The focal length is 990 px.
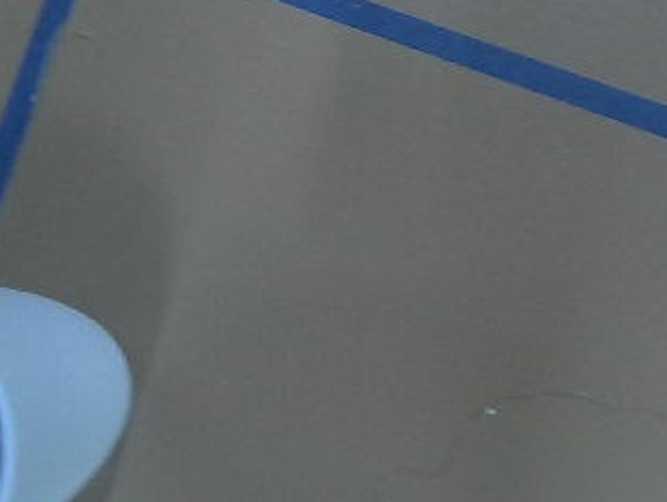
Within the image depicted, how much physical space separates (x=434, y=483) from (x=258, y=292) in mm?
85

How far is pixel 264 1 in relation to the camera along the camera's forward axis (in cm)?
33.0

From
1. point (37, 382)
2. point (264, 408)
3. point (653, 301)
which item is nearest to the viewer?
point (37, 382)

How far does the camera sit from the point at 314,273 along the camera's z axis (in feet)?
1.078

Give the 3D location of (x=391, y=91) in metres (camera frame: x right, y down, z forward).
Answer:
(0.019, -0.053, 0.323)

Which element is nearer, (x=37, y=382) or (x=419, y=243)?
(x=37, y=382)

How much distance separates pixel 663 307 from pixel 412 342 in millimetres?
82

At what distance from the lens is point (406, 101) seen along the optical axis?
0.323 m

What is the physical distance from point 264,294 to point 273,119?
2.29 inches

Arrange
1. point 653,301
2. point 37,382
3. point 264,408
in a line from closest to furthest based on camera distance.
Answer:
1. point 37,382
2. point 653,301
3. point 264,408

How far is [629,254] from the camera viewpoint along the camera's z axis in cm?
31.1

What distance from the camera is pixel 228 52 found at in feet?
1.091

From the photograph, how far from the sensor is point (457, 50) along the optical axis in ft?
1.047

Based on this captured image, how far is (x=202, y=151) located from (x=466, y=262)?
0.095 m

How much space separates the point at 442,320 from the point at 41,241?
0.448 feet

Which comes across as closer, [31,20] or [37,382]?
[37,382]

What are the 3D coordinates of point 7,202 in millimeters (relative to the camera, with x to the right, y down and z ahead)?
(-108, -16, 346)

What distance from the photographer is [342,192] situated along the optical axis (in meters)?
0.327

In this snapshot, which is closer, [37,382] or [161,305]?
[37,382]

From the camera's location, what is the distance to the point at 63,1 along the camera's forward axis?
1.122 feet

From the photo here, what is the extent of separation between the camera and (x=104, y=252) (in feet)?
1.117

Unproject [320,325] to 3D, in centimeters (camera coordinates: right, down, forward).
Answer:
(-0.4, 2.4, 32.8)

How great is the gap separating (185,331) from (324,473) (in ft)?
0.214
